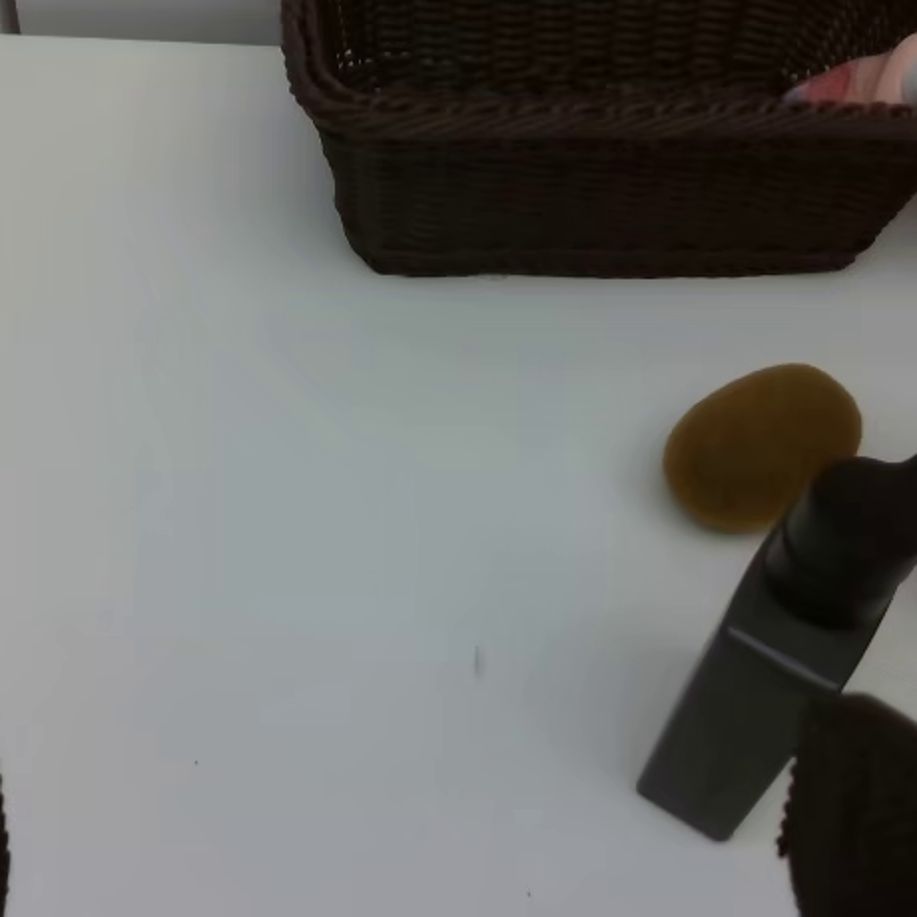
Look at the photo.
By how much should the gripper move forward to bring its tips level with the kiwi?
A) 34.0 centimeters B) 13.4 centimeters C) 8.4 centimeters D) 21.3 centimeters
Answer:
A
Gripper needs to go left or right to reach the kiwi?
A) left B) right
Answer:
B
